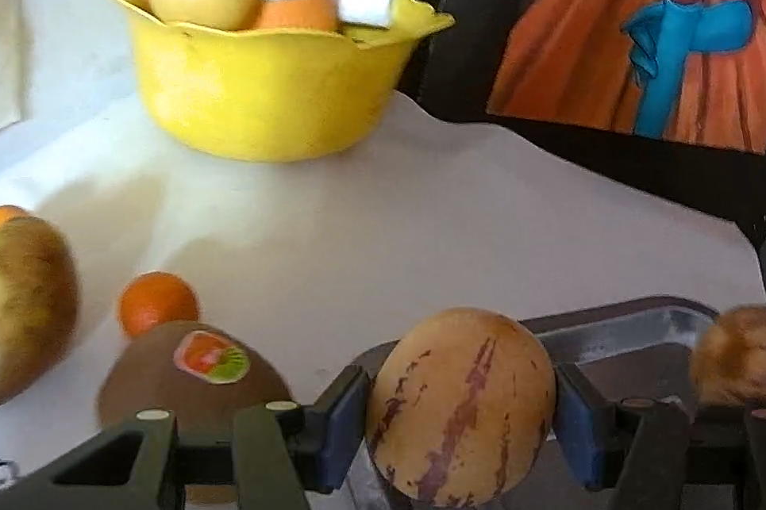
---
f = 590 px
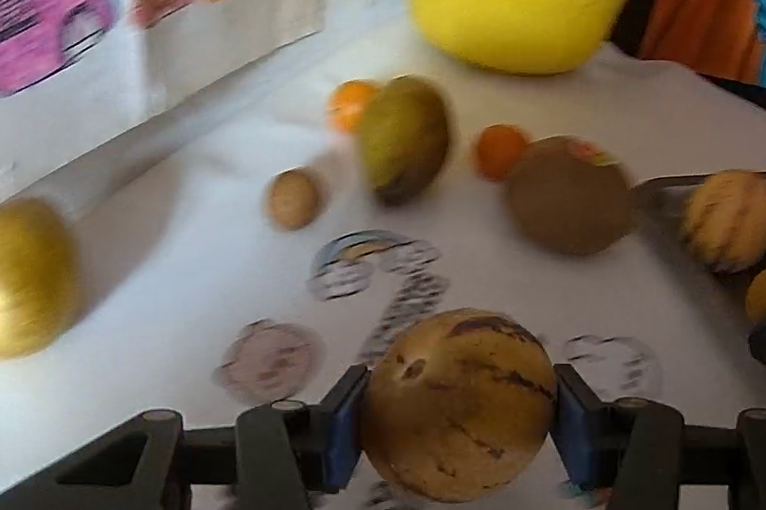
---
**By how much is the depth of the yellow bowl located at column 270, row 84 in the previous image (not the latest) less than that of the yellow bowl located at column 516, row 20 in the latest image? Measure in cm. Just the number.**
11.6

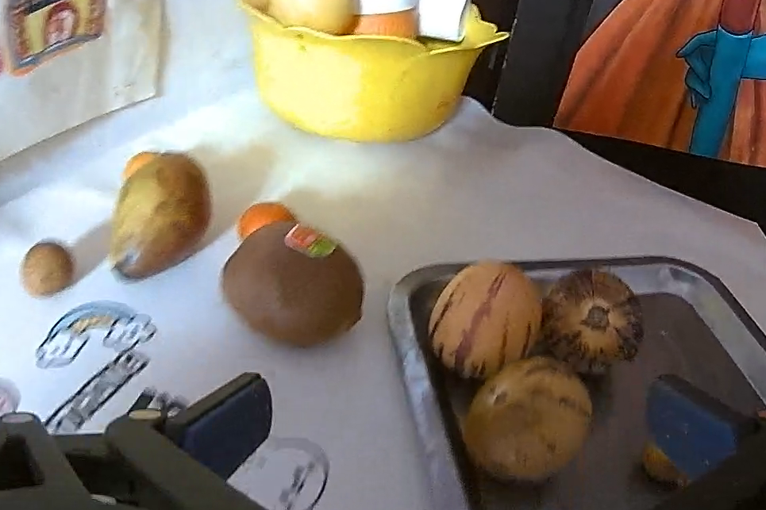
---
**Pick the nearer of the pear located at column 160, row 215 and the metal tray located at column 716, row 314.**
pear

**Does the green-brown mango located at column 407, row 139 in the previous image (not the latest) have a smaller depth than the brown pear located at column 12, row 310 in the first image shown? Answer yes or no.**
No

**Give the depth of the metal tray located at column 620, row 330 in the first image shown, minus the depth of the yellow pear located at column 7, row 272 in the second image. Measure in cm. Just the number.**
12.3

